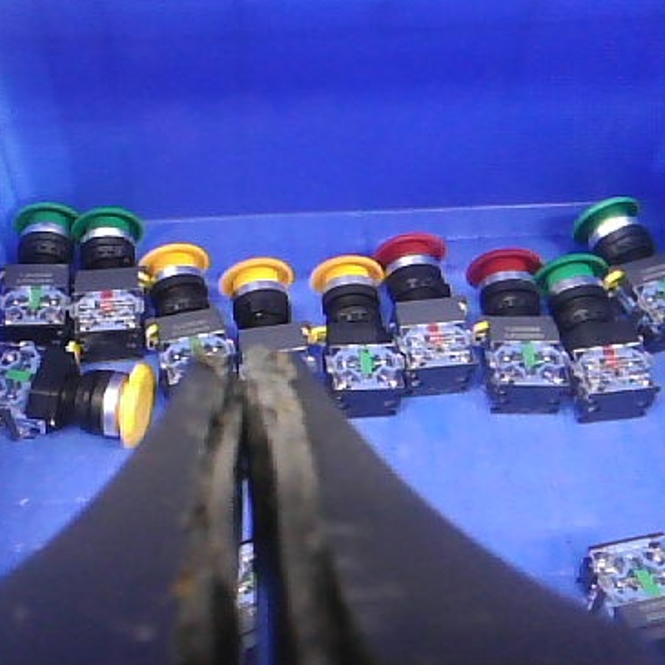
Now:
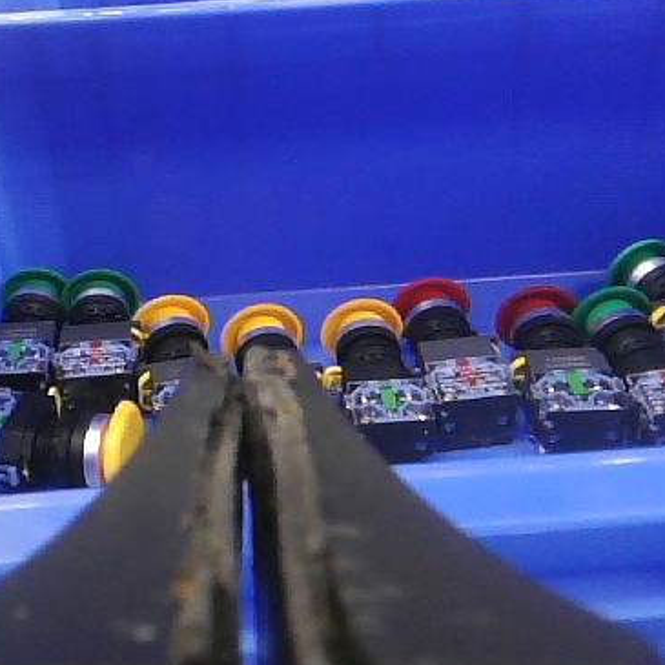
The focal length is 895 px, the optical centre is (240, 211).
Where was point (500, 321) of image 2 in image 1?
[471, 274]
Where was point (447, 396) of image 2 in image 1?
[416, 362]
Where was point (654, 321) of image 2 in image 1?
[608, 285]
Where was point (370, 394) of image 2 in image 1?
[350, 358]
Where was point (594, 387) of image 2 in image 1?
[544, 358]
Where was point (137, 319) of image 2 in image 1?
[143, 264]
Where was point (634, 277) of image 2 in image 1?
[598, 234]
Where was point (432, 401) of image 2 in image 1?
[403, 367]
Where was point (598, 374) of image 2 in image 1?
[549, 347]
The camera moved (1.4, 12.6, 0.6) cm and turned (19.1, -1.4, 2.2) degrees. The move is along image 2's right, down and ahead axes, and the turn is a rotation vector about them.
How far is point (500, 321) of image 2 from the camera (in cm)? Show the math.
Same point in image 1: (471, 274)
Lens distortion: small
Without the rotation = (471, 274) rotated by (-19.1, 1.4, -2.2) degrees = (524, 584)
Disparity in y = 584 - 321 = 263 px
Pixels from centre = 584 - 211 = 373 px
Depth = (focal length × move down - pixels from centre × move ahead) / disparity = (895 × 12.6 - 373 × 0.6) / 263 = (11277 - 223.8) / 263 = 11053.2 / 263 = 42.0 cm
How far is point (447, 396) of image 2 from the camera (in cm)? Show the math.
Same point in image 1: (416, 362)
Lens distortion: small
Without the rotation = (416, 362) rotated by (-19.1, 1.4, -2.2) degrees = (475, 694)
Disparity in y = 694 - 396 = 298 px
Pixels from centre = 694 - 211 = 483 px
Depth = (focal length × move down - pixels from centre × move ahead) / disparity = (895 × 12.6 - 483 × 0.6) / 298 = (11277 - 289.8) / 298 = 10987.2 / 298 = 36.9 cm
